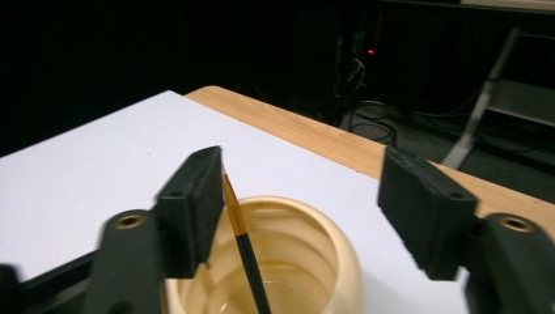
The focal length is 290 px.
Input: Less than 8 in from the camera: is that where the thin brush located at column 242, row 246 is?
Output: yes
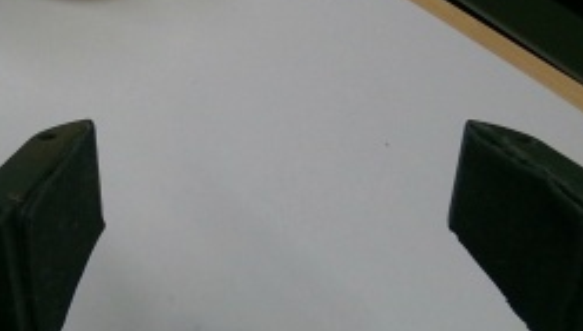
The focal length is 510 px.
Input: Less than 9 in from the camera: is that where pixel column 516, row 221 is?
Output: yes
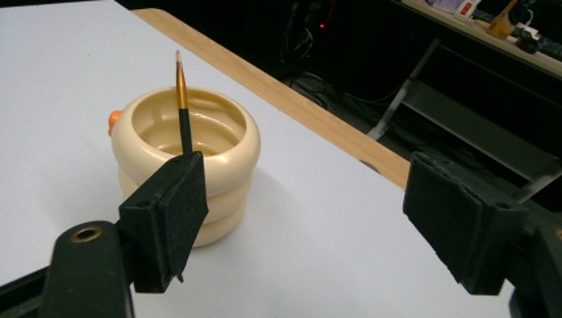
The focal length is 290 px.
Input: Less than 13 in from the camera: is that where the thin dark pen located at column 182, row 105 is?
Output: yes
